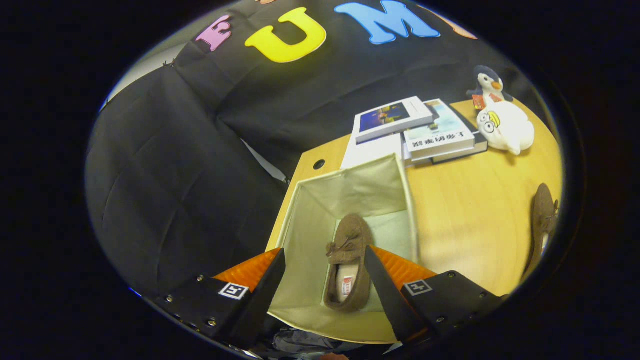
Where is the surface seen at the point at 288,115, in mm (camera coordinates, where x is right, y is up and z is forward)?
(-183, 403, 729)

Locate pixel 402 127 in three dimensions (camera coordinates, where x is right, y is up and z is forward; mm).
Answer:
(201, 175, 371)

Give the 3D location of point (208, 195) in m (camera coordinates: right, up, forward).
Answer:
(-0.587, -0.052, 0.676)

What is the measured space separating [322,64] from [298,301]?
858 millimetres

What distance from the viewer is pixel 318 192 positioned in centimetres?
32.9

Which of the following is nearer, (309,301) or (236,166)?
(309,301)

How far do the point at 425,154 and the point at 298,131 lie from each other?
0.655 metres

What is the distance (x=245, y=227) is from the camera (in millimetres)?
791

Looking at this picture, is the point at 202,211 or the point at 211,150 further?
the point at 211,150

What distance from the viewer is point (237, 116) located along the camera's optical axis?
0.766m

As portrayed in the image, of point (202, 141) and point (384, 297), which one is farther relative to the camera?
point (202, 141)

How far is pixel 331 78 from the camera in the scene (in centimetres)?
53.8

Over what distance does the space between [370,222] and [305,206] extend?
0.519 ft

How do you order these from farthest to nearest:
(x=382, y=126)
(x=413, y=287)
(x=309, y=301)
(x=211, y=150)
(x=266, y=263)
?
(x=211, y=150) → (x=382, y=126) → (x=309, y=301) → (x=266, y=263) → (x=413, y=287)

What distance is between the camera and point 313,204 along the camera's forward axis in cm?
33.4

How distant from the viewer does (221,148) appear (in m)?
0.765

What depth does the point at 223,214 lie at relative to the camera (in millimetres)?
715

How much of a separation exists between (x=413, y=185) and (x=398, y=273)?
31.8cm

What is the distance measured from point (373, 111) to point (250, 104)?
629 millimetres

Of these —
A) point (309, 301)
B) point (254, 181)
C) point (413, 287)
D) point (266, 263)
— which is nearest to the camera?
point (413, 287)

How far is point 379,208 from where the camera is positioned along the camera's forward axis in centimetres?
33.1

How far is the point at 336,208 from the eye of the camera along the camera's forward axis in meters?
0.367

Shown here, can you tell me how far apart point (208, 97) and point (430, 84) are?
1.160 m
